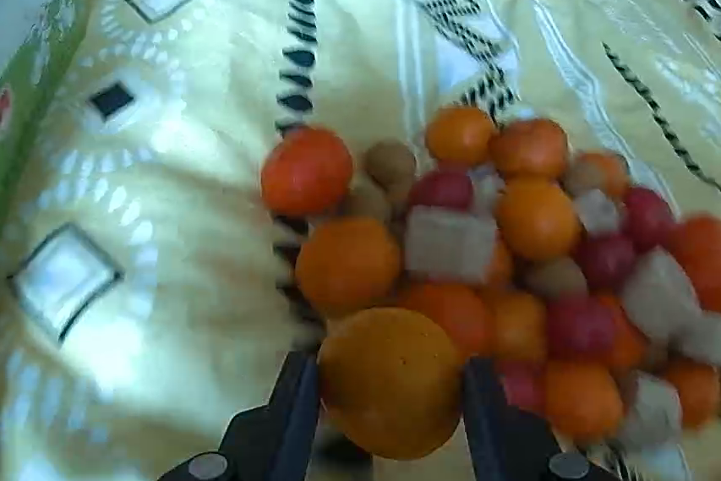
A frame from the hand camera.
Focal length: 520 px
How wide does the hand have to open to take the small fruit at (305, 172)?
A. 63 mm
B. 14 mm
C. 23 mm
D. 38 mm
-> D
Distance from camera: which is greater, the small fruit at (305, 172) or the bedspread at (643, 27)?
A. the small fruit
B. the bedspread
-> B
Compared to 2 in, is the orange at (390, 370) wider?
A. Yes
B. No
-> B
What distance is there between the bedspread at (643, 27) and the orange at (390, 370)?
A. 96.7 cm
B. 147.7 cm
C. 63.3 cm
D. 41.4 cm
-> C
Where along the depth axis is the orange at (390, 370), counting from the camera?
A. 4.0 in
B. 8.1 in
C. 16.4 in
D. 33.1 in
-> A
